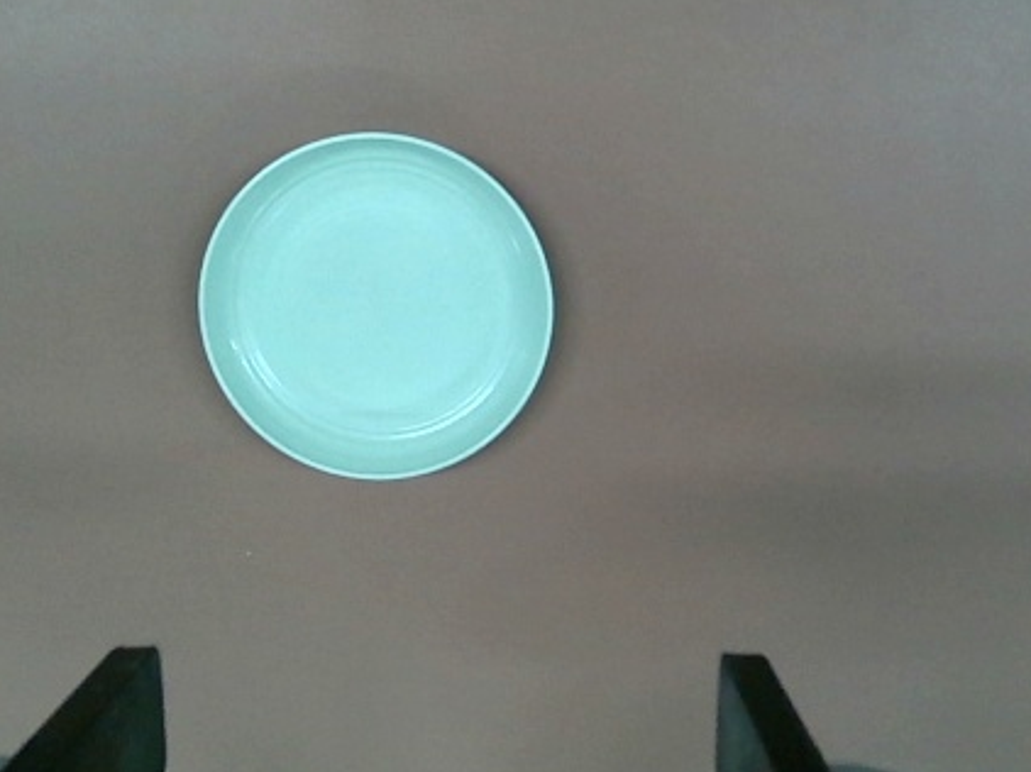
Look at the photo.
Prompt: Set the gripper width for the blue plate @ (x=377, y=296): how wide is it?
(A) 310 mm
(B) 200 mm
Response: B

